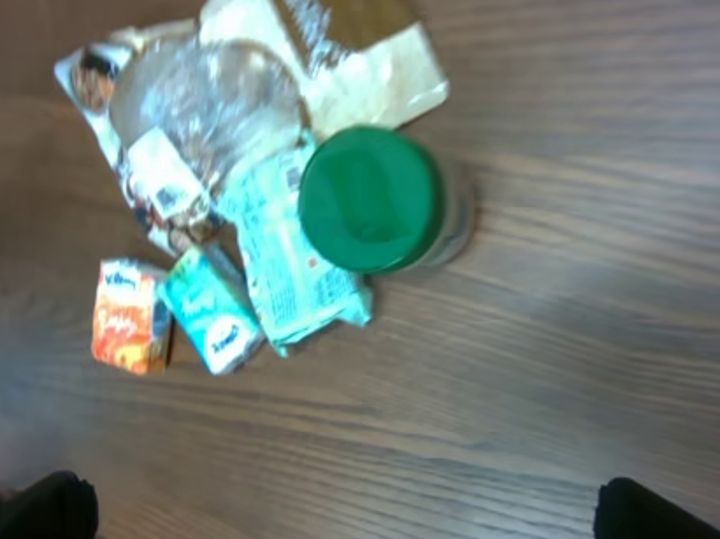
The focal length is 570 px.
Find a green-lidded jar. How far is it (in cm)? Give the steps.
Position in the image: (369, 197)
Edge pixels: (386, 130), (386, 273)
Apparent size = 273 - 130 = 143 px
Physical size ≈ 6.2 cm
Depth = focal length * physical size / apparent size = 570 * 6.2 / 143 = 24.7 cm
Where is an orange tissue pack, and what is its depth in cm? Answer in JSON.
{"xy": [129, 316], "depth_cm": 40.3}
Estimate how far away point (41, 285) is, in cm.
48.0
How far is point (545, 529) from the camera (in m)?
0.313
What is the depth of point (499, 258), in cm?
31.3
